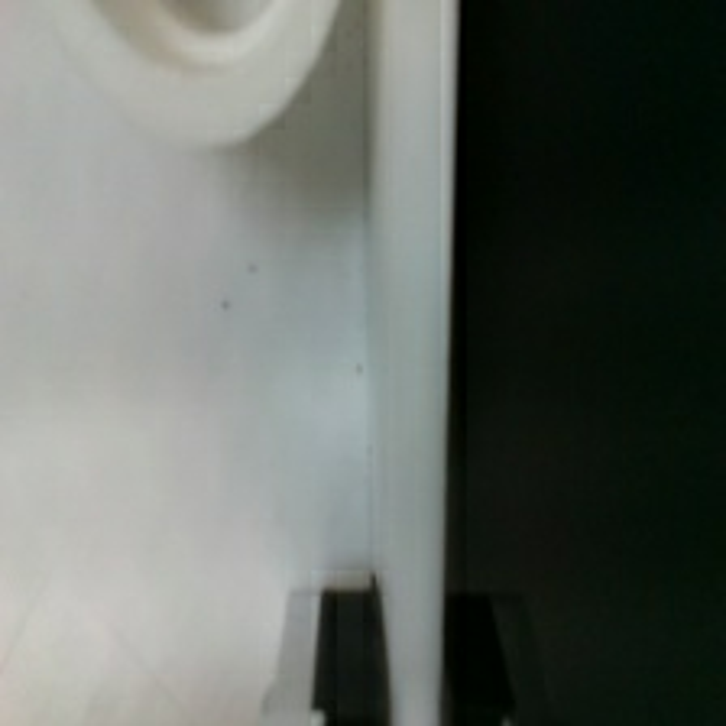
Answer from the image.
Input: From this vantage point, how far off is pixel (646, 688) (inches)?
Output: approximately 4.7 in
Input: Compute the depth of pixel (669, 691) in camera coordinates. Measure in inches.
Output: approximately 4.7 in
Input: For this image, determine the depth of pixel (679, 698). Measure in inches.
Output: approximately 4.8 in
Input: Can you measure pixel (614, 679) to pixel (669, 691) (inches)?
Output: approximately 0.6 in
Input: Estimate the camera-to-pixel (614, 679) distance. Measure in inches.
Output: approximately 4.6 in
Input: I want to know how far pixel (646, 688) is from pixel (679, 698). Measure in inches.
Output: approximately 0.4 in
